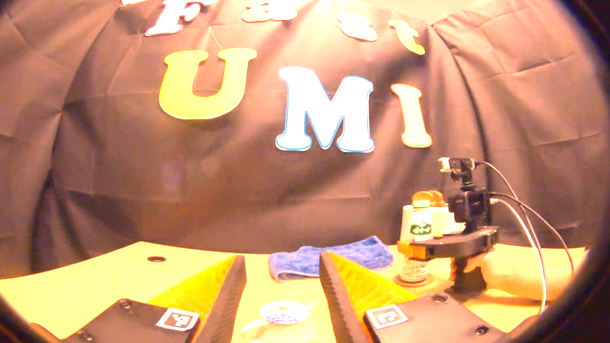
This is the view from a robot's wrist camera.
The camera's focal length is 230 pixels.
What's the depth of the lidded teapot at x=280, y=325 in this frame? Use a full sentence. The camera sees the lidded teapot at x=280, y=325 at a depth of 20.5 cm.
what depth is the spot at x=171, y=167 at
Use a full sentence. Seen from the camera, the spot at x=171, y=167 lies at a depth of 62.8 cm.
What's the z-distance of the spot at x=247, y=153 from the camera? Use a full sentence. From where the picture was taken, the spot at x=247, y=153 is about 68.2 cm away.
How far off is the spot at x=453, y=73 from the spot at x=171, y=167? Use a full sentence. As the crow flies, the spot at x=171, y=167 to the spot at x=453, y=73 is 136.9 cm.
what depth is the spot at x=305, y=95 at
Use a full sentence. The camera sees the spot at x=305, y=95 at a depth of 73.1 cm.
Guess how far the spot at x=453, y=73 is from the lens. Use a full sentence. The spot at x=453, y=73 has a depth from the camera of 87.0 cm.
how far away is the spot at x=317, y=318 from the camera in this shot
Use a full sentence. Seen from the camera, the spot at x=317, y=318 lies at a depth of 30.5 cm.
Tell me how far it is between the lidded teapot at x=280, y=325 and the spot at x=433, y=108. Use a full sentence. Measured point to point, the lidded teapot at x=280, y=325 and the spot at x=433, y=108 are 103.6 cm apart.
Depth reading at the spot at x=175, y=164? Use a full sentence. In this image, the depth of the spot at x=175, y=164 is roughly 63.1 cm.
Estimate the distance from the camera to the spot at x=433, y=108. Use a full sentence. The depth at the spot at x=433, y=108 is 85.7 cm.
